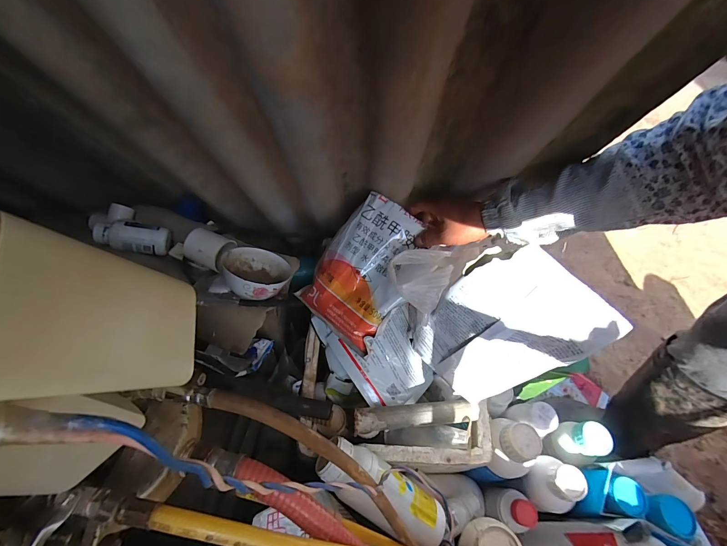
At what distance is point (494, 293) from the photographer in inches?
14.59

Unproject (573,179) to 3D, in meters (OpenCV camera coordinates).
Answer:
(0.241, -0.107, 0.371)

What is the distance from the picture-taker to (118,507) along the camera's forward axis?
214mm

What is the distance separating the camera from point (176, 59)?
1.088 feet

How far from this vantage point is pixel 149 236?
2.151 ft

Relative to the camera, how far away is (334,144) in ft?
1.527

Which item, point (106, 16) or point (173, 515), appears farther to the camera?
point (106, 16)

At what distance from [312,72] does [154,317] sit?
0.300 m

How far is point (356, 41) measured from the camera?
291 millimetres

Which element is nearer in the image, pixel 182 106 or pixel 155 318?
pixel 155 318

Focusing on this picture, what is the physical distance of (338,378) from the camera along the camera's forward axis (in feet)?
1.757

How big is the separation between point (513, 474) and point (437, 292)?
13.79 inches

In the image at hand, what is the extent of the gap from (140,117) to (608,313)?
62.4 cm

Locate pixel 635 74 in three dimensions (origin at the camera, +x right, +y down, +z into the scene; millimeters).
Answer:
(234, -170, 277)

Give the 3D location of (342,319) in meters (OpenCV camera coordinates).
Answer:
(-0.032, 0.073, 0.503)

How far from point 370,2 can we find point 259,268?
1.647 ft

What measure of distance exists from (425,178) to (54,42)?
46.8 centimetres

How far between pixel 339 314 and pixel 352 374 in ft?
0.314

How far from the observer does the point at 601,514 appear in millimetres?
492

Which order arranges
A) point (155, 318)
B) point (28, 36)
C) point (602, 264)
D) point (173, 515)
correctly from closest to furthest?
point (155, 318) → point (173, 515) → point (28, 36) → point (602, 264)

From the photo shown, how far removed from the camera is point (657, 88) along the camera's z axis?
27.8cm

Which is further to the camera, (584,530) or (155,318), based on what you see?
(584,530)

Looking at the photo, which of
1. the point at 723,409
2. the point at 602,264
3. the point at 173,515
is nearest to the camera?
the point at 173,515
